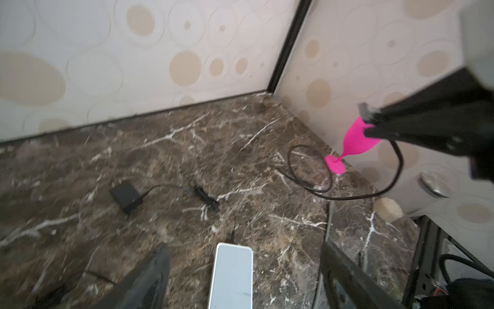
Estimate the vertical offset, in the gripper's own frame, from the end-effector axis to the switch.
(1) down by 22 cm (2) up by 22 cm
1
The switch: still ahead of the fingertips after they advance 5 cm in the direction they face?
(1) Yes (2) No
1
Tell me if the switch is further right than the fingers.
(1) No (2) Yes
1
